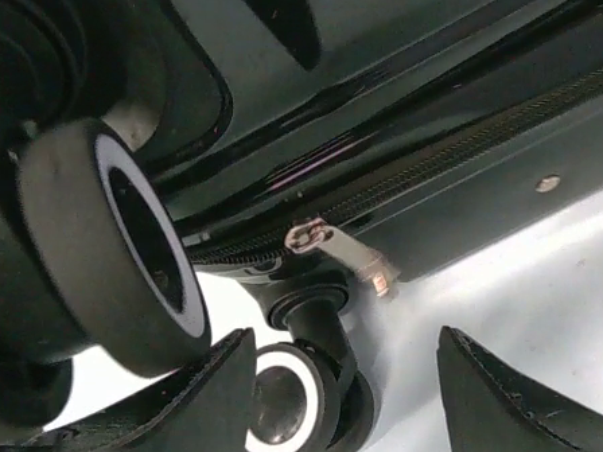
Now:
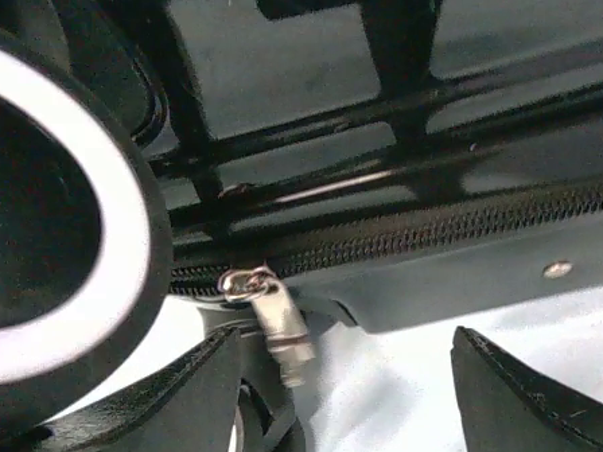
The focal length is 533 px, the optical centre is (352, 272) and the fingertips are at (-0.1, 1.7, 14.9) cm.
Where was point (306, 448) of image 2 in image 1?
[372, 394]
